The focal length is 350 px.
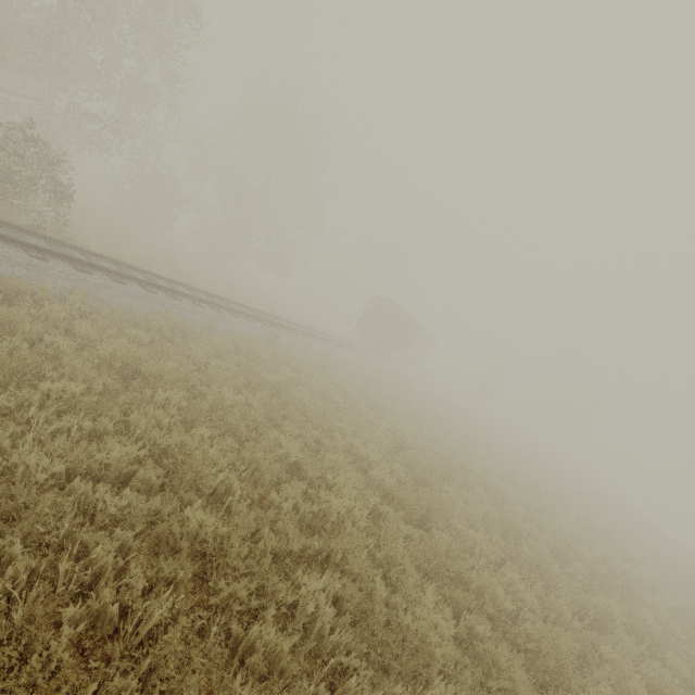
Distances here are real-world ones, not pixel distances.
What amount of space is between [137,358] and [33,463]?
13.6ft

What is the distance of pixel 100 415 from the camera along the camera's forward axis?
558 cm

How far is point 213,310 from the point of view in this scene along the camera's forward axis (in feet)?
45.0

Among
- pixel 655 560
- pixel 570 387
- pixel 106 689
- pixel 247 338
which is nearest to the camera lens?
pixel 106 689

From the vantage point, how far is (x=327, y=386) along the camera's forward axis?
43.9 ft

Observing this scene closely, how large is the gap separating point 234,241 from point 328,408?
27.2 meters

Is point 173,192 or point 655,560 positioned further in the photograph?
point 173,192

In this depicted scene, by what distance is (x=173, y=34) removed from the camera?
679 inches

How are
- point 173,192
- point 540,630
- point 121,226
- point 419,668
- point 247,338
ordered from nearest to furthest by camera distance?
point 419,668, point 540,630, point 247,338, point 121,226, point 173,192

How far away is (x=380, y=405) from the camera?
49.8ft

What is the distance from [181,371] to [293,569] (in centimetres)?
459

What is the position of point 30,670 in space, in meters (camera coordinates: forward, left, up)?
(2.25, 2.05, -2.10)

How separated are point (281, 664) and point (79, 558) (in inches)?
88.1

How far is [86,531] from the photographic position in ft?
12.0

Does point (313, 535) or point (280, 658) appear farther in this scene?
point (313, 535)

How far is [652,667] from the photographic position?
646 centimetres

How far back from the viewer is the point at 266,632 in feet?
11.2

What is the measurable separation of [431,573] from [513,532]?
3.13 metres
